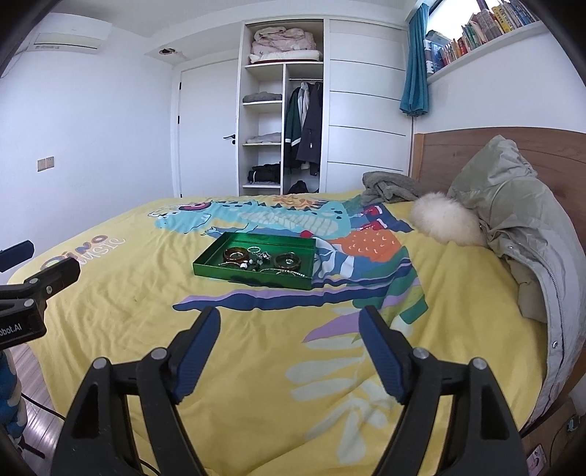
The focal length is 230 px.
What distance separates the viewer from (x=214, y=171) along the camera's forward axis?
2431mm

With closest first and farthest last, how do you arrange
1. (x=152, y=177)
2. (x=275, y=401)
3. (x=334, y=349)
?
(x=275, y=401) → (x=334, y=349) → (x=152, y=177)

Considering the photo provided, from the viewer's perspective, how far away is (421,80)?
3.329 ft

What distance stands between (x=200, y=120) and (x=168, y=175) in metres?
0.804

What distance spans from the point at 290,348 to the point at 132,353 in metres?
0.290

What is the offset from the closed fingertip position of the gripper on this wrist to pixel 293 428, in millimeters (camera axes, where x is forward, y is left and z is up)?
(83, -3, -191)

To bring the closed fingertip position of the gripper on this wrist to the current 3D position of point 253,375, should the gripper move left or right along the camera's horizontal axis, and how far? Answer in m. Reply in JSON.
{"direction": "left", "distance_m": 0.055}

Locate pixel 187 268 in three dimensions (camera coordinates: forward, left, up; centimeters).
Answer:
(56.5, 28.0, -6.0)

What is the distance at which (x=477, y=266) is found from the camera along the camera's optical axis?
337 mm

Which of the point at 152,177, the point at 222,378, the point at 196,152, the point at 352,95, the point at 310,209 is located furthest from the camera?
the point at 196,152

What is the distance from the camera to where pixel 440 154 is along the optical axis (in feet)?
3.223

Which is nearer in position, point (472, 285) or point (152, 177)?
point (472, 285)

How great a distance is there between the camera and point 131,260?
1.909 ft

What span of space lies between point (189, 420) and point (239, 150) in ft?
6.222

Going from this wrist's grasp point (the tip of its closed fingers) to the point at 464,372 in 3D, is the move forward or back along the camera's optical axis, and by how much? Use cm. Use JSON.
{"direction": "back", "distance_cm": 7.2}

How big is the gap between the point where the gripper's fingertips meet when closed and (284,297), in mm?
358

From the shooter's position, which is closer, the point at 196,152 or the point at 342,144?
the point at 342,144

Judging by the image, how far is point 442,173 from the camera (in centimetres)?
98.1

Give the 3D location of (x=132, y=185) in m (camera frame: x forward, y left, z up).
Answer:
(1.876, 1.661, 0.637)

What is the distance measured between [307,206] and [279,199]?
0.838ft

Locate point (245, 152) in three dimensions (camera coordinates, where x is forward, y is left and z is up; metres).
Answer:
(1.899, 0.411, 0.852)

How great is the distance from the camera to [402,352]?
0.072 meters

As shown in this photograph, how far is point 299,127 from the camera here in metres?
1.702

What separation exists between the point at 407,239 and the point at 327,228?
0.346 metres

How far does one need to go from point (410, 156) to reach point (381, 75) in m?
0.726

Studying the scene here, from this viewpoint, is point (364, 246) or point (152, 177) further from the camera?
point (152, 177)

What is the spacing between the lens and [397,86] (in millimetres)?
1311
